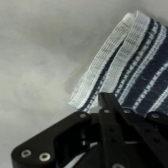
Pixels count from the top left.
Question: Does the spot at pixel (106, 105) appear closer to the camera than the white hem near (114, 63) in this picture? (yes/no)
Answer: Yes

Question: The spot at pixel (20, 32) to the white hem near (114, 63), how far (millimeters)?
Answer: Approximately 107 mm.

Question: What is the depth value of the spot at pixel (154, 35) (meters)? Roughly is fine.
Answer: 0.17 m, roughly.

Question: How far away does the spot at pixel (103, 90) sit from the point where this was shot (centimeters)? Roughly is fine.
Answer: Approximately 19 cm.

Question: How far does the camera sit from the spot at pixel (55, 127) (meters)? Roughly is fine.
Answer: Estimated at 0.11 m.

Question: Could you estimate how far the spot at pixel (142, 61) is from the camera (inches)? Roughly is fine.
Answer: It's roughly 7 in from the lens.

